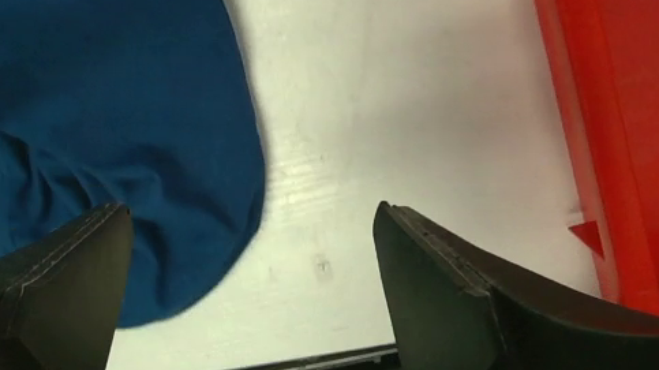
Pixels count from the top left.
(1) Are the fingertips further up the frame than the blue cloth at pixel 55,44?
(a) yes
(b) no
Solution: b
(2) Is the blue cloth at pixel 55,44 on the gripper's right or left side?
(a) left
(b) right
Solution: a
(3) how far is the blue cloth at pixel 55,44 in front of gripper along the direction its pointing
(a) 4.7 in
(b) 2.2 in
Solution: a
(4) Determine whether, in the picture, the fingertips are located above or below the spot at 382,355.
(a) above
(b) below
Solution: a
